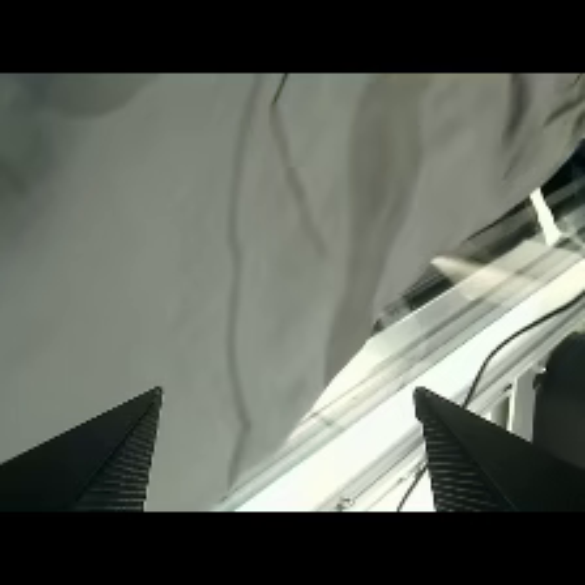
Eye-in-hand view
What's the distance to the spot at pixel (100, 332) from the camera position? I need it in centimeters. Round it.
~27 cm
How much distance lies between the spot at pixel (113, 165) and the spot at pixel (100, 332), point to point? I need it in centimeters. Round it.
~7 cm
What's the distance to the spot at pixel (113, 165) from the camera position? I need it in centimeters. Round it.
~26 cm
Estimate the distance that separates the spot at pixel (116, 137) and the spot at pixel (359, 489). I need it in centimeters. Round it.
~27 cm
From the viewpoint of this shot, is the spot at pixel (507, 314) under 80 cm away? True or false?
True
